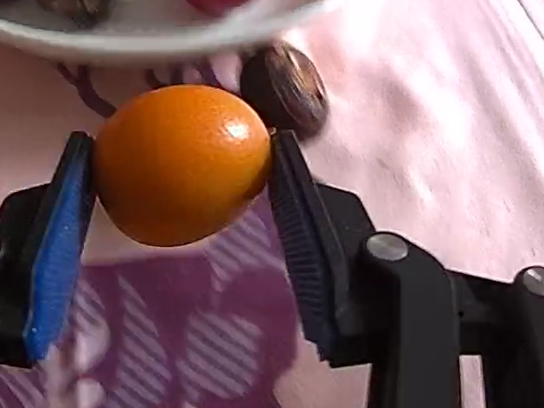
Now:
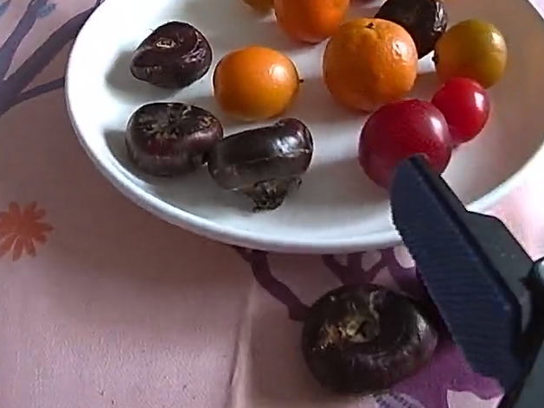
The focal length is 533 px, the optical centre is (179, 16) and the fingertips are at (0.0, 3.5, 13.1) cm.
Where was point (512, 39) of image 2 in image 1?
out of view
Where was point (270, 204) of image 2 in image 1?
[90, 23]
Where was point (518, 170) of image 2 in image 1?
out of view
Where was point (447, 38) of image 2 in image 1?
out of view
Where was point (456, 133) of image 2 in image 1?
out of view
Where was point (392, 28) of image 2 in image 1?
out of view
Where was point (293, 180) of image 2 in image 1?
out of view
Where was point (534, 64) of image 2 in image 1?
out of view
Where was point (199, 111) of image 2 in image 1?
out of view
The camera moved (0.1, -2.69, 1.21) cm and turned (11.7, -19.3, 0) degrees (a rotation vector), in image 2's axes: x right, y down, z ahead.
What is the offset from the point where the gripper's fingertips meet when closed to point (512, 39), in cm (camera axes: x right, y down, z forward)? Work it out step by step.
Same point in image 1: out of view, so can't triangulate
Estimated depth ≈ 24.9 cm
Right of the camera ≈ 18.1 cm
Down from the camera ≈ 1.3 cm
Offset = (right, down, depth) - fingertips = (18.1, 1.3, 24.9) - (0.0, 3.5, 13.1) = (18.1, -2.2, 11.8) cm
Is that point where the fingertips would close? no
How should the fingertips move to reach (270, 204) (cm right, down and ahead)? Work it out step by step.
Same point in image 1: (90, 23)
Lens distortion: too large to triangulate
Estimated depth ≈ 20.2 cm
Right of the camera ≈ 3.6 cm
Down from the camera ≈ 7.5 cm
Offset = (right, down, depth) - fingertips = (3.6, 7.5, 20.2) - (0.0, 3.5, 13.1) = (3.6, 4.0, 7.1) cm
Is that point where the fingertips would close? no
